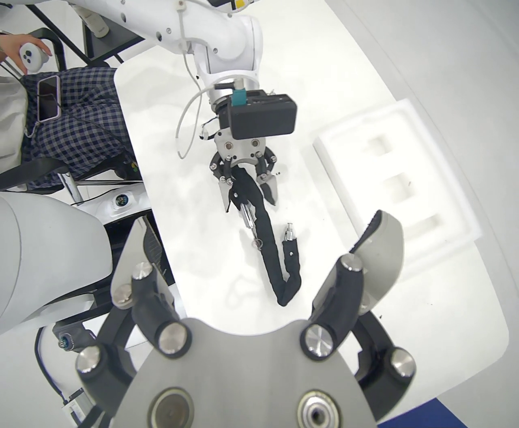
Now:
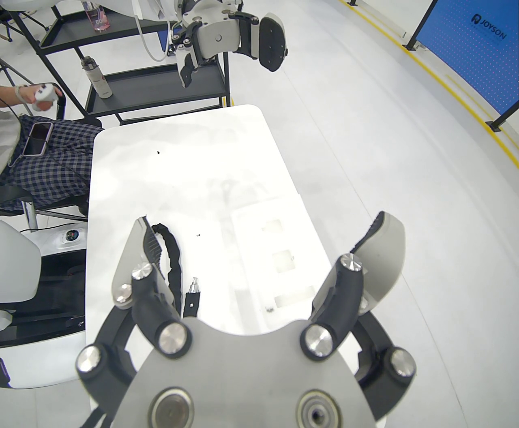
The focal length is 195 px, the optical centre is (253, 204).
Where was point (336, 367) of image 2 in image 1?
on the gripper
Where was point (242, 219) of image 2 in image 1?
[335, 143]
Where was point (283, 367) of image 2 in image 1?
on the gripper
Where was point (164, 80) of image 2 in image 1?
out of view
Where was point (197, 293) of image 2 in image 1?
[294, 240]
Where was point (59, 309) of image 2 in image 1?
hidden
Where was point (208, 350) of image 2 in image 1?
on the gripper
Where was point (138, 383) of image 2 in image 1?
on the gripper
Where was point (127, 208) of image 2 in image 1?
[183, 155]
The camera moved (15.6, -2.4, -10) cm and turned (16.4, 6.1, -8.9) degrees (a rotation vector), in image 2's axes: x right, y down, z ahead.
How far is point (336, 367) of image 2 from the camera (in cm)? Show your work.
In image 1: it moves with the camera, so can't triangulate
Estimated depth: about 5.1 cm
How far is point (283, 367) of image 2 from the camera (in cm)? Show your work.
In image 1: it moves with the camera, so can't triangulate
Estimated depth: about 5.1 cm
